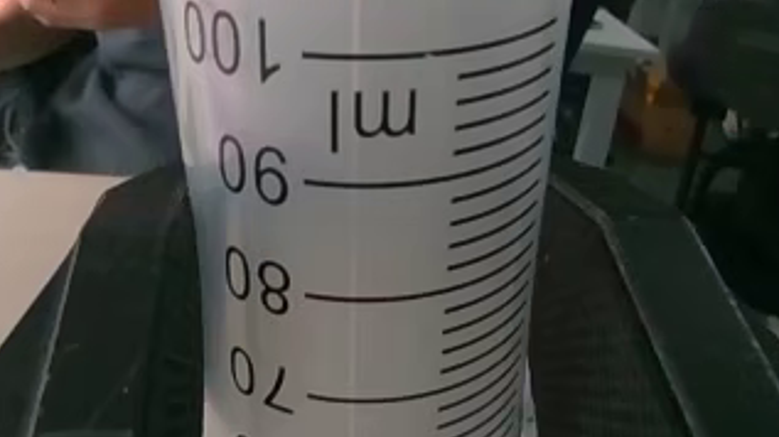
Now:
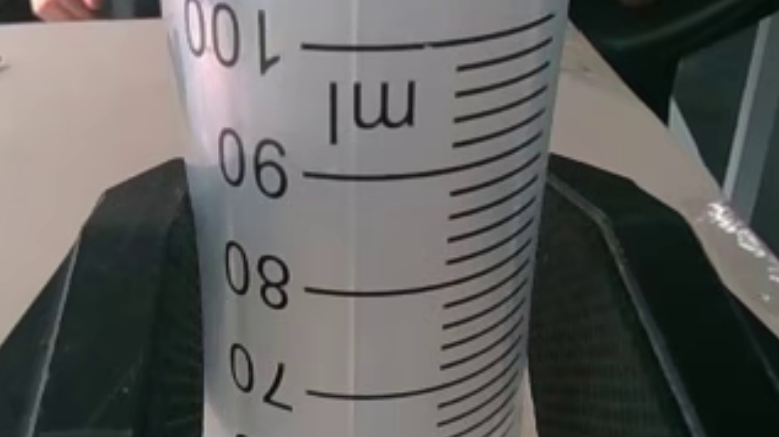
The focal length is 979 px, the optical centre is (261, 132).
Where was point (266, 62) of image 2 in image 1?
moved
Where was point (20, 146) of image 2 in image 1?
out of view
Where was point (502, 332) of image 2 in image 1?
on the gripper
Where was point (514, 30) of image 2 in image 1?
on the gripper
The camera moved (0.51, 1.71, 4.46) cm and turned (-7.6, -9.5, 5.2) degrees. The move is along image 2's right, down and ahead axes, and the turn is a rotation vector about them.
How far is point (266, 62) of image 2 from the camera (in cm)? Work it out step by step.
In image 1: it moved, so can't triangulate
Depth by eye ≈ 7.1 cm
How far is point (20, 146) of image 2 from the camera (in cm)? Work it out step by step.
In image 1: out of view, so can't triangulate
Depth by eye ≈ 41.5 cm
